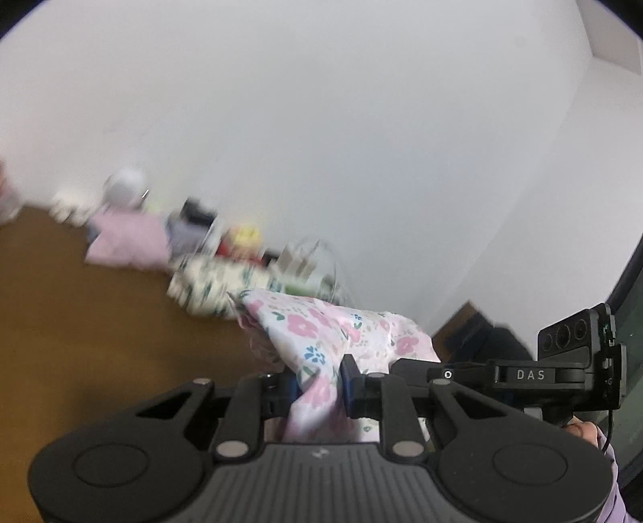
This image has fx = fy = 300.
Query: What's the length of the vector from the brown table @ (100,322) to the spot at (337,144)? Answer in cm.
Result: 57.4 centimetres.
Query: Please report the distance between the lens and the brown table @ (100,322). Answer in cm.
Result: 30.7 centimetres.
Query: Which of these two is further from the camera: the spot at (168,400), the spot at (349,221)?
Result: The spot at (349,221).
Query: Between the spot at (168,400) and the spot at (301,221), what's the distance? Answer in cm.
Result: 64.8 centimetres.
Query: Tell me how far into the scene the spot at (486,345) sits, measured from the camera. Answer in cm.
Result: 83.7 centimetres.
